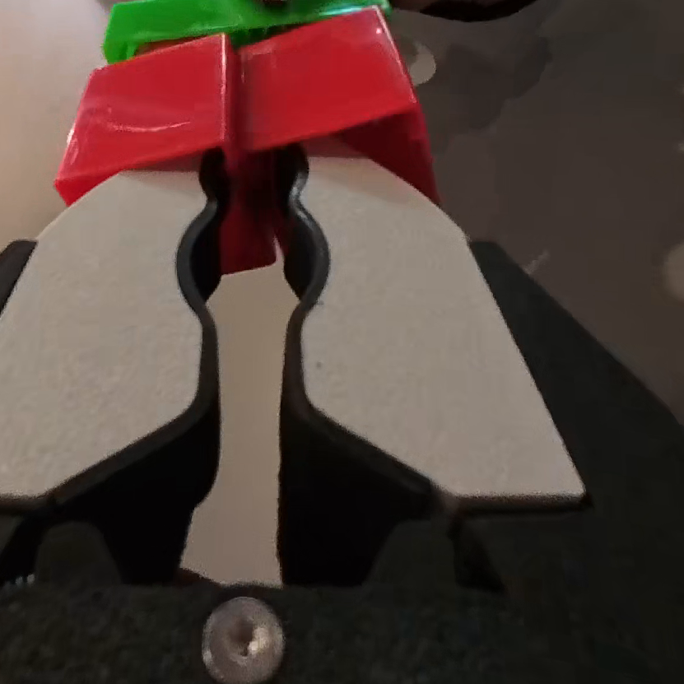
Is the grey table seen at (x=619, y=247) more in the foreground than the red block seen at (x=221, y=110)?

No

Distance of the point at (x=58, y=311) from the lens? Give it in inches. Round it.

3 inches

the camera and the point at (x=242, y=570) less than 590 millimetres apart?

Yes

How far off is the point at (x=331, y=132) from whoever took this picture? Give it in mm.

107 millimetres

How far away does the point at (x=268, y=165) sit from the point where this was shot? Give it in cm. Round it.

12 centimetres

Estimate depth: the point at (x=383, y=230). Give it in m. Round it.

0.10 metres

